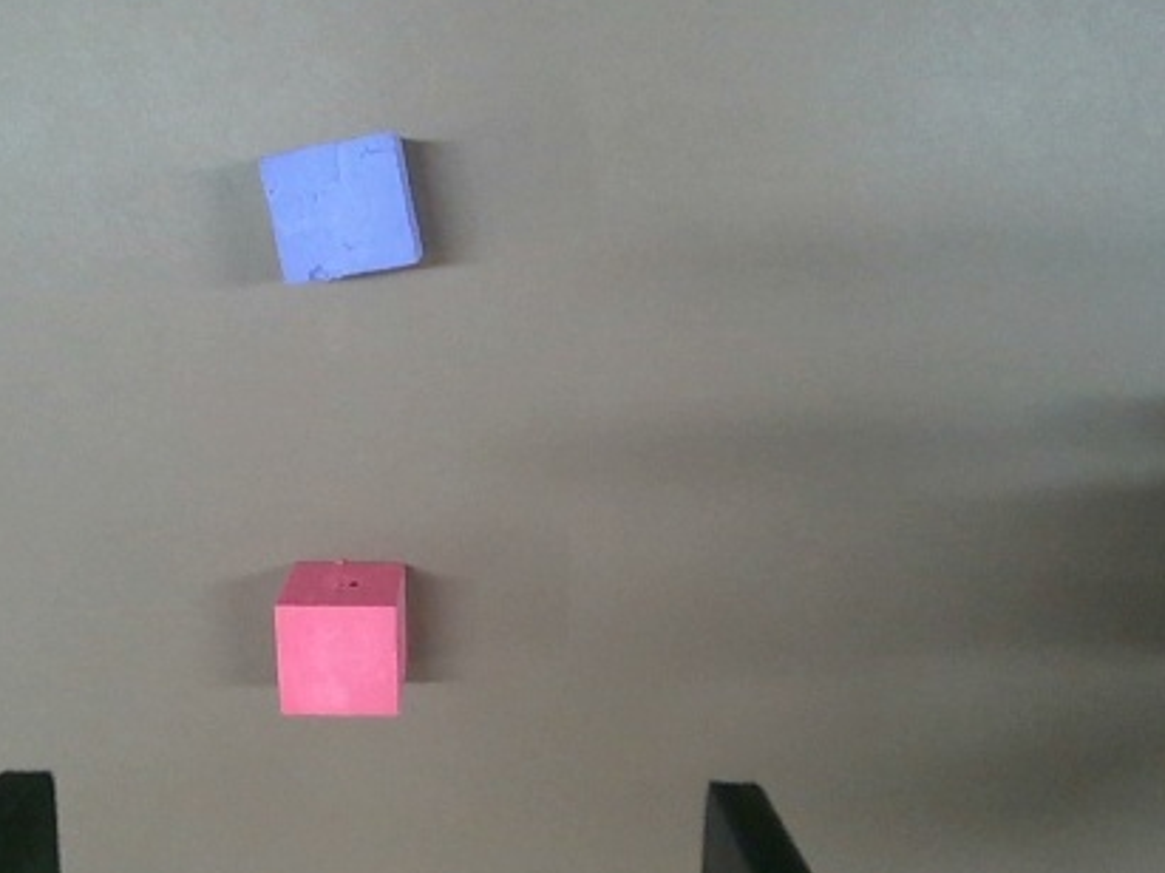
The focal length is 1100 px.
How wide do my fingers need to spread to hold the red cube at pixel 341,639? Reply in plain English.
Roughly 2.6in.
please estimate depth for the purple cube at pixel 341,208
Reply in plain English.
It's about 19.5in away.
